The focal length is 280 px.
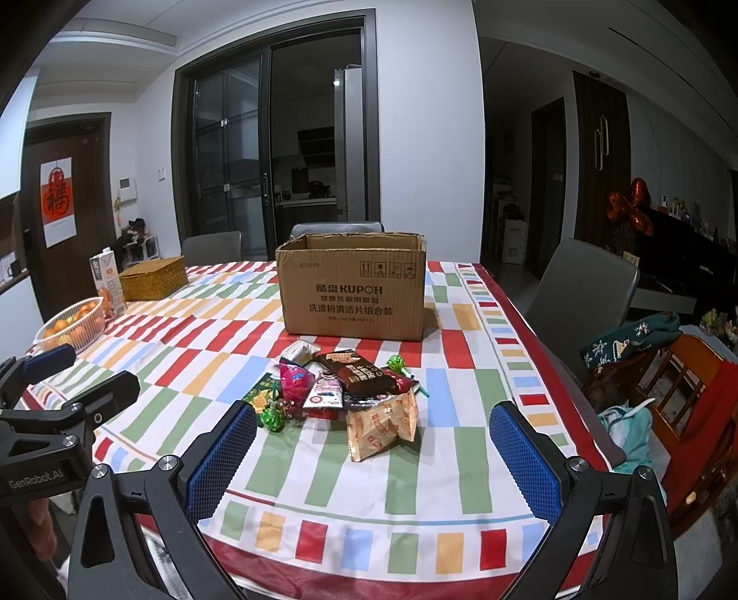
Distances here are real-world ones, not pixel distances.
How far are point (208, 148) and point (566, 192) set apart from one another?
10.445 feet

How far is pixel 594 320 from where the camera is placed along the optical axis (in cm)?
62.7

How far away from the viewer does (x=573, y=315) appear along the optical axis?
0.710 m

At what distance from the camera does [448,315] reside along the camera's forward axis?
553 mm

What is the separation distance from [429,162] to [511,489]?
1590 millimetres

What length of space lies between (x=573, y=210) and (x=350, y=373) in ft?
9.037

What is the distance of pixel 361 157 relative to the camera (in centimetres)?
154.1

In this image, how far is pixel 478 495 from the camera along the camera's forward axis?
21.4cm

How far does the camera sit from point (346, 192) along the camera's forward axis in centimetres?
178.8

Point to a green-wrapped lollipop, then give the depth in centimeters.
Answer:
[272,419], 29.1 centimeters

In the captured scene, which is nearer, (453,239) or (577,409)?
(577,409)

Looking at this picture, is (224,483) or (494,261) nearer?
(224,483)

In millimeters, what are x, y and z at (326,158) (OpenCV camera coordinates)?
(-640, -2190, 3427)

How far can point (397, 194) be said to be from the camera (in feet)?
4.977

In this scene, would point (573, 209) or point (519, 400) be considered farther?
point (573, 209)

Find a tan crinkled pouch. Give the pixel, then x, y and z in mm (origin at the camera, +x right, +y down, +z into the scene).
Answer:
(382,426), at (9, 107, 266)

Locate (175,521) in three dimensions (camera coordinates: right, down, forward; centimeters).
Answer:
(-4.5, 4.6, 4.0)

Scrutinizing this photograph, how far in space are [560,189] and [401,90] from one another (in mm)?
2095

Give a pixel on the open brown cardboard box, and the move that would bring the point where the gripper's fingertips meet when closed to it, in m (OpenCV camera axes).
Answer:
(352, 286), offset (-0.032, -0.084, 0.304)

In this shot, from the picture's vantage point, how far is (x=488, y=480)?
8.99 inches
